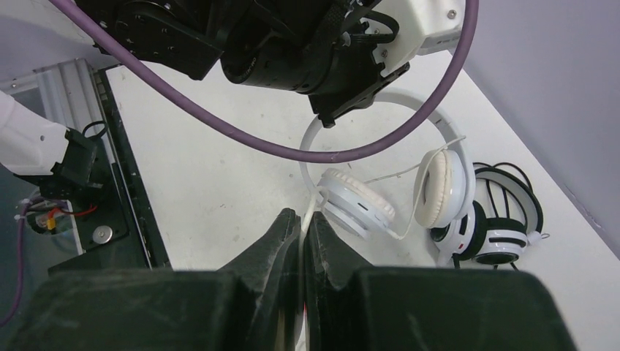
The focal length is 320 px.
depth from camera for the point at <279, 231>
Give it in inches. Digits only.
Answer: 4.3
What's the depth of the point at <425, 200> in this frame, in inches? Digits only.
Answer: 13.9
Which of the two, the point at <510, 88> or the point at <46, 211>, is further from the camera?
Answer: point at <510, 88>
